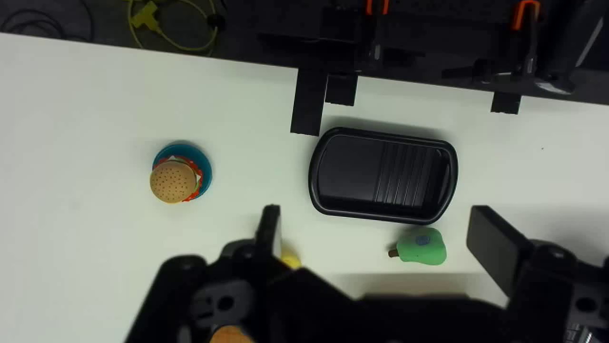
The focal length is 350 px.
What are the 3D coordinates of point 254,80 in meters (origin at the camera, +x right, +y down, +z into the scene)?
(-0.084, -0.151, 0.576)

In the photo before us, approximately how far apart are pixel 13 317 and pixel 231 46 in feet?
3.340

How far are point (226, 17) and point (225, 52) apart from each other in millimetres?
121

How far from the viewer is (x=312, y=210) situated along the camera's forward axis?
63.6 centimetres

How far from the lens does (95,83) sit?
56.1 cm

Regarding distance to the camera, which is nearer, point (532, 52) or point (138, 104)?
point (532, 52)

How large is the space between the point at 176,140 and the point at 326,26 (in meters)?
0.306

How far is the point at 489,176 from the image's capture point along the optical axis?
64.3 centimetres

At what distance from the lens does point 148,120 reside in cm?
58.0

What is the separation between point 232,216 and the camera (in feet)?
2.067

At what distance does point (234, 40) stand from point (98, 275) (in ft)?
3.107

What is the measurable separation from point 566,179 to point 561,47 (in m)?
0.295

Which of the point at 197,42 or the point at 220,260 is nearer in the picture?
the point at 220,260

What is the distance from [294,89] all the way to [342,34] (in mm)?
125

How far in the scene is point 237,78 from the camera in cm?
57.3

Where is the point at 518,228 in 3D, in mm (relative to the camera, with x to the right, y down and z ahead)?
(411, 107, 673)

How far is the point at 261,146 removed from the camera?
60.4cm

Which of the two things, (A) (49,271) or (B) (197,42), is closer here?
(A) (49,271)

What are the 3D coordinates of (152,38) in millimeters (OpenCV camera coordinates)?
(-562, -492, 1286)

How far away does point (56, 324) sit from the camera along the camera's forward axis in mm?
661

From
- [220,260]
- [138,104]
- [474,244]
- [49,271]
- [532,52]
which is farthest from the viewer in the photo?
[49,271]

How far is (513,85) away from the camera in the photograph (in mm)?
597

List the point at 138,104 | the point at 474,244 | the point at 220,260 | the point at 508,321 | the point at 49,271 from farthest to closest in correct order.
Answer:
the point at 49,271 > the point at 138,104 > the point at 474,244 > the point at 220,260 > the point at 508,321
